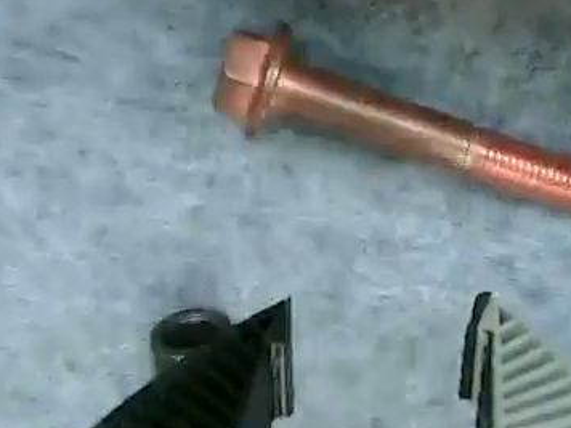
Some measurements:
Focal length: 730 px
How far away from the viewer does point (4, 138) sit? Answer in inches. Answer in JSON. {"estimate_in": 5.2}
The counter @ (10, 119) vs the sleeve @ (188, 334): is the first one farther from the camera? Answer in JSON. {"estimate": false}
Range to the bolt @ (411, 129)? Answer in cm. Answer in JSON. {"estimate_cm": 12.3}
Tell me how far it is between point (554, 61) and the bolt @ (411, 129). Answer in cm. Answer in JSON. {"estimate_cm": 2.5}
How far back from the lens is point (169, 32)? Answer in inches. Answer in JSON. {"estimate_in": 4.7}
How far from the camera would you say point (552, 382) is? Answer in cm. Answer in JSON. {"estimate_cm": 10.0}
